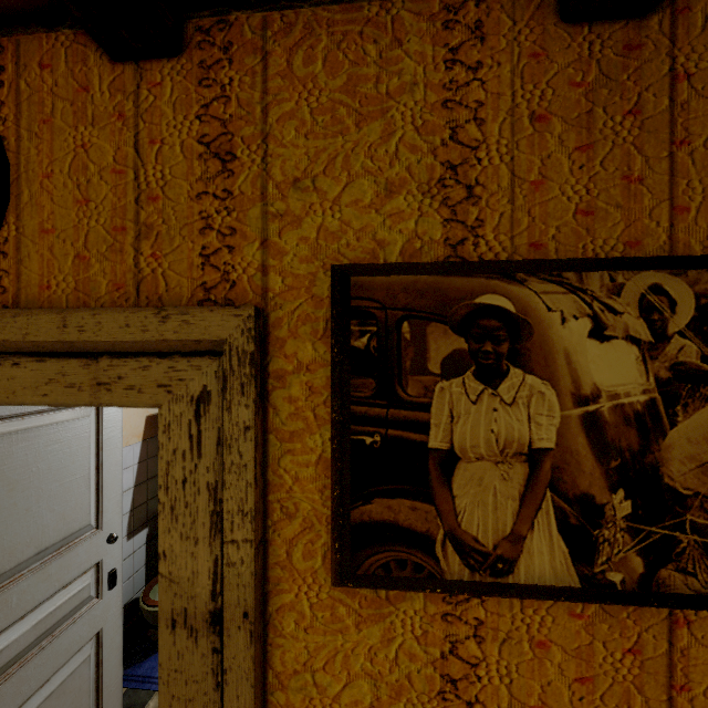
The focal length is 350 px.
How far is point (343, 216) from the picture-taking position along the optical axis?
2.19 feet

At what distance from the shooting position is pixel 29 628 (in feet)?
4.93

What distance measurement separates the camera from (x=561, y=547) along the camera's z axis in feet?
2.05

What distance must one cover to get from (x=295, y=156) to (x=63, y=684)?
2.50 meters

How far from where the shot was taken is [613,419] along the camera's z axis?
2.02 ft

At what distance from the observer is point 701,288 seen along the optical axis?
0.60m

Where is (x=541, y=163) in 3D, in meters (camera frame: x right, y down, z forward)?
(0.33, -0.34, 0.63)

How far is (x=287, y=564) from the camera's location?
0.68m

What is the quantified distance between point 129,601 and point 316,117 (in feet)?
12.6

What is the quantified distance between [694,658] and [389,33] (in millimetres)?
1234

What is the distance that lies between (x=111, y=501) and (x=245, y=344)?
193 cm

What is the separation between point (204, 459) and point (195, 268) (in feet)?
1.22

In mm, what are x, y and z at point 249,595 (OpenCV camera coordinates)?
(-186, 431, 631)

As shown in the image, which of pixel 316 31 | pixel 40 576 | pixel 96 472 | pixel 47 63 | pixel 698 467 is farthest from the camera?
pixel 96 472

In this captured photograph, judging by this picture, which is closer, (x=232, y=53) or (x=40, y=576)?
(x=232, y=53)

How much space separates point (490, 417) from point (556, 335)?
0.61 feet

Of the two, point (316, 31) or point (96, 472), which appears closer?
point (316, 31)

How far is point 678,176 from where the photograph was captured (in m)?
0.61

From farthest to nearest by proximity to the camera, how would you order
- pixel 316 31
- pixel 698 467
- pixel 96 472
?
pixel 96 472 > pixel 316 31 > pixel 698 467

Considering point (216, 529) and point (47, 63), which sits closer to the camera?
point (216, 529)

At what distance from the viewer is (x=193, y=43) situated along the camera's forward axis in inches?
27.4

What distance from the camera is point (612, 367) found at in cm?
62

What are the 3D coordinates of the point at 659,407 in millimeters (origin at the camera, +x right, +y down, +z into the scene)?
(525, 92, 608)
